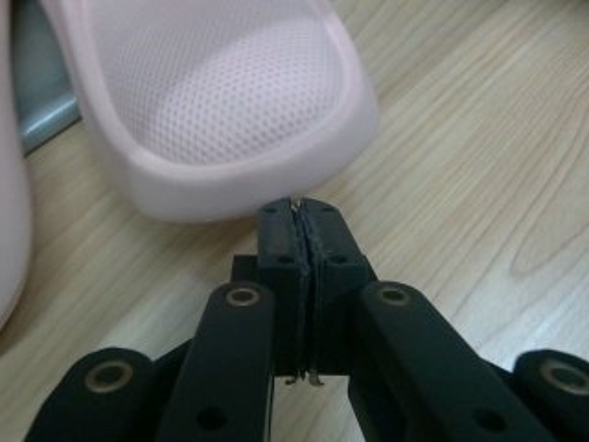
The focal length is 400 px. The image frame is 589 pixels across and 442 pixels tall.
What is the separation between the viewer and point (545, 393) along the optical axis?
5.7cm

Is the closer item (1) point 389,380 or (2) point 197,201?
(1) point 389,380

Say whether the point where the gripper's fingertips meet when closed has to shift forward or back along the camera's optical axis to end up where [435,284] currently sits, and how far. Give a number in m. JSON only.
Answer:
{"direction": "forward", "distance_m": 0.023}

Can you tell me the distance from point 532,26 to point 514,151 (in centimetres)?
7.0

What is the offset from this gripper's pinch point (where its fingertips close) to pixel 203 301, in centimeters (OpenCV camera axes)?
(-2.9, 1.9, 1.7)

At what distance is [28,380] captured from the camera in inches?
4.62

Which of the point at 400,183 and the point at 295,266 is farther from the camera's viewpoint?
the point at 400,183

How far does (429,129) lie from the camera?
0.531 feet

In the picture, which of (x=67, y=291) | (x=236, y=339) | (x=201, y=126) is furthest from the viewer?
(x=67, y=291)

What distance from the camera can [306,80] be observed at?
11.4cm

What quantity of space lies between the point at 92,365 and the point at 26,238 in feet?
0.265

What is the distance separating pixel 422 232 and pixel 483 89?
0.238ft

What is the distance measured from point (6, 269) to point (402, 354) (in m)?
0.107

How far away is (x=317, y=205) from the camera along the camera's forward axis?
0.103 meters

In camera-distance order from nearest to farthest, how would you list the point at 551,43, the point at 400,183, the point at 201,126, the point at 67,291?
the point at 201,126, the point at 67,291, the point at 400,183, the point at 551,43

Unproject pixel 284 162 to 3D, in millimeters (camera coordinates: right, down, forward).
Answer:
(-3, -16, 110)

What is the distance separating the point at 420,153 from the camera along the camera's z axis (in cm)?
15.7

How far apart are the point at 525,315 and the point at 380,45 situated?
122 millimetres

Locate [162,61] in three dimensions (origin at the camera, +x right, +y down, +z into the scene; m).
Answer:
(-0.039, -0.047, 0.114)

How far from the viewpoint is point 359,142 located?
0.121 meters

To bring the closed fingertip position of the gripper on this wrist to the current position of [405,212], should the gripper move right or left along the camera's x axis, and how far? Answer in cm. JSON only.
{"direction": "right", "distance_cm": 4.0}

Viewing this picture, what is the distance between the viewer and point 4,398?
0.115 metres

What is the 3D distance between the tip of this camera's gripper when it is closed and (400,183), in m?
0.059

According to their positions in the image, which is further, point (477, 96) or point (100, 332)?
point (477, 96)

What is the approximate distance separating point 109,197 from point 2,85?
5.2 cm

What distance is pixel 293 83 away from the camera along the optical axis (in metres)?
0.113

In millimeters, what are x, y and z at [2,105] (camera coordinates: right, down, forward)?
(-100, -40, 127)
